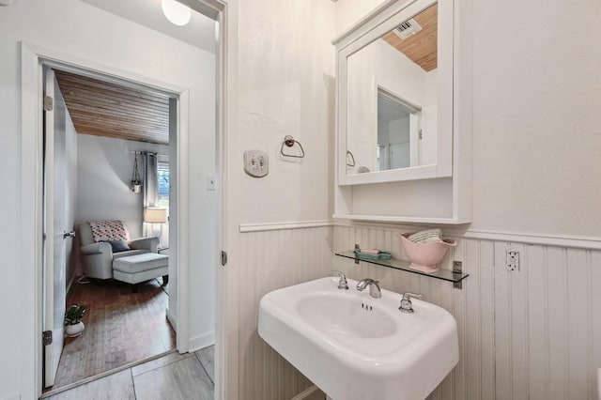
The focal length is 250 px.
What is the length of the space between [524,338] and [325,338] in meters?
0.68

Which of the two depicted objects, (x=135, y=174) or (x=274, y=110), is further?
(x=135, y=174)

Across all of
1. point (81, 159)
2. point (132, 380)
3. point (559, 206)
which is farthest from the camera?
point (81, 159)

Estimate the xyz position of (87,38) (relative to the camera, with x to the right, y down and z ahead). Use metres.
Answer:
(-1.32, -1.00, 1.54)

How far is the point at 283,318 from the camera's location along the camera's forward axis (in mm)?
850

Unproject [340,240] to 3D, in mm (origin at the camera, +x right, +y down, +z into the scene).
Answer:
(233, 239, 1456)

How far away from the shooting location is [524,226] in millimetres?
824

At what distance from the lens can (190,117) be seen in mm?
1960

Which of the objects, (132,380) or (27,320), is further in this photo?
(132,380)

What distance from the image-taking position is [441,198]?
1.03m

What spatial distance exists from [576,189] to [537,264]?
251mm

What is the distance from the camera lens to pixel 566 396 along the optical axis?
0.75 meters

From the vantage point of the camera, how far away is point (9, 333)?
4.38ft

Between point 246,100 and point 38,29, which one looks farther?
point 38,29

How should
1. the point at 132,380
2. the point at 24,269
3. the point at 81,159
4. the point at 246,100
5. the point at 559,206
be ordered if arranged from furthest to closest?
the point at 81,159
the point at 132,380
the point at 24,269
the point at 246,100
the point at 559,206

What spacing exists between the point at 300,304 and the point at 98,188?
484cm

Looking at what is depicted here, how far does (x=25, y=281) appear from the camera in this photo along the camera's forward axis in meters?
1.36

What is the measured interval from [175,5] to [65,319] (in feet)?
8.39

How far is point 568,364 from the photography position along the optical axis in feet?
2.44

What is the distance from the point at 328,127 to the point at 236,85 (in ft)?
1.85

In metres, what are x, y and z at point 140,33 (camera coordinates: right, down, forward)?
(-1.13, -1.18, 1.76)

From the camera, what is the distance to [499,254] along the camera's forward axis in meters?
0.87

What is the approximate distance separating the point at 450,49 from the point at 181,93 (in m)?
1.79
